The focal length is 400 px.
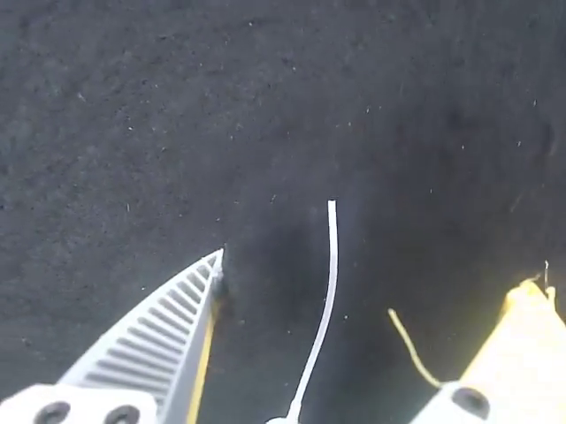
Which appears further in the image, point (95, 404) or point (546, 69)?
point (546, 69)

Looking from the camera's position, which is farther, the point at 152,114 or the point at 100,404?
the point at 152,114

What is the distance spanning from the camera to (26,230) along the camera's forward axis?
0.16 meters

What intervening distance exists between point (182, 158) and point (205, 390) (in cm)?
10.2

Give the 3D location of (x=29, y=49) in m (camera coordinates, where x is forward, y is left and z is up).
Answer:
(0.153, 0.093, 0.060)

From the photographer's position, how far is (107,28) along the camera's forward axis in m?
0.16

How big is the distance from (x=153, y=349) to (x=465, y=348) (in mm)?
159

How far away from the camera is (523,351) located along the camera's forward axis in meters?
0.09

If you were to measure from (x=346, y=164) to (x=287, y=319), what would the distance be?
0.239ft

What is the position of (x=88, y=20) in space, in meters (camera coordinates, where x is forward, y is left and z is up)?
(0.155, 0.071, 0.071)

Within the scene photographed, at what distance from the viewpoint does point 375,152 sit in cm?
17.6

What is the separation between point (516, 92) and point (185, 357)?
17.9 centimetres

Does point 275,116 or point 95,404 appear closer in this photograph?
point 95,404

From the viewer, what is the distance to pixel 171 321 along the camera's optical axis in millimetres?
99

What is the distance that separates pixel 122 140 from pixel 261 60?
0.07 m

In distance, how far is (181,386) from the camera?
86mm

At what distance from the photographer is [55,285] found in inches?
6.47

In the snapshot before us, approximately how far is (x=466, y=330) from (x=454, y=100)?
0.11m

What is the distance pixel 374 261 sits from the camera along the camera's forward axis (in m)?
0.18

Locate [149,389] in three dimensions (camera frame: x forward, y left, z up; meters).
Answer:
(0.081, 0.025, -0.037)

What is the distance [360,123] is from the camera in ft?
0.57
